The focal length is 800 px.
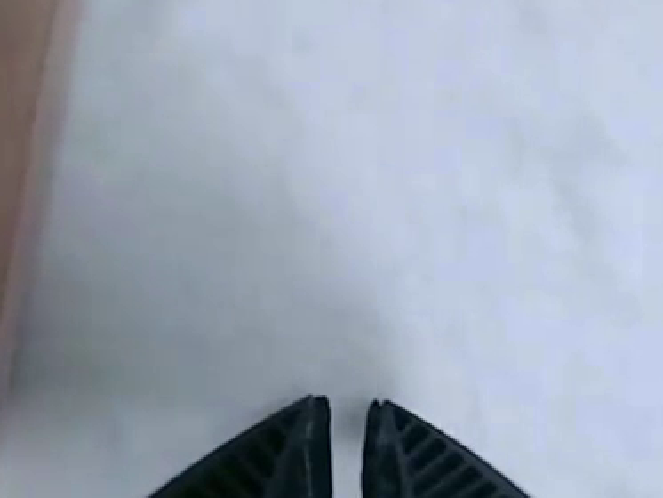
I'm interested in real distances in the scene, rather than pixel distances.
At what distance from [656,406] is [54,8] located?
10.4 cm

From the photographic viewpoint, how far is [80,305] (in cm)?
12.7

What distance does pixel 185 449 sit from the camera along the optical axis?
0.134m

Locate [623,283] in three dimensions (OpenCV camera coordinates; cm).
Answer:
(4.3, 0.5, 11.7)

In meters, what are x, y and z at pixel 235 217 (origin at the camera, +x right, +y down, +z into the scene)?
(-0.014, -0.005, 0.120)

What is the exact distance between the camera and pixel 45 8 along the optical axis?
0.349ft

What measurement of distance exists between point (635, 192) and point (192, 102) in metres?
0.064

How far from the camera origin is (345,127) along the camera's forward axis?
114 millimetres

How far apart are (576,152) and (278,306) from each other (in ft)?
0.163

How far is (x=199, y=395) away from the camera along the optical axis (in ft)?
0.429

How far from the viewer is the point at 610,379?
12.3cm

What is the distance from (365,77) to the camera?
0.367 ft

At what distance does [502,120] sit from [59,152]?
0.063m

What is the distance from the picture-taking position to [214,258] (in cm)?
12.3

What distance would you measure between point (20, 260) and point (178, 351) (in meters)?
0.027

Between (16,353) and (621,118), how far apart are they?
9.9 centimetres

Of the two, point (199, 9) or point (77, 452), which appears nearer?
point (199, 9)

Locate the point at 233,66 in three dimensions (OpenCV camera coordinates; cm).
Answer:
(-1.3, -2.5, 11.3)

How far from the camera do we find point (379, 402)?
0.412ft
